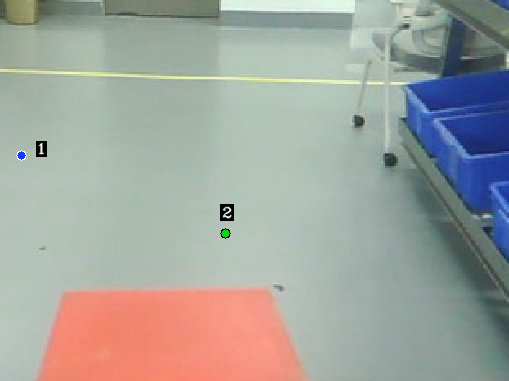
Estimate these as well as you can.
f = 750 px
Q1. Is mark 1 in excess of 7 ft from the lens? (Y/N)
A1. Y.

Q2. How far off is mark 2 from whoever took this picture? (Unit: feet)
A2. About 7.9 ft.

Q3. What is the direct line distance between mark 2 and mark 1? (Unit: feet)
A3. About 3.4 ft.

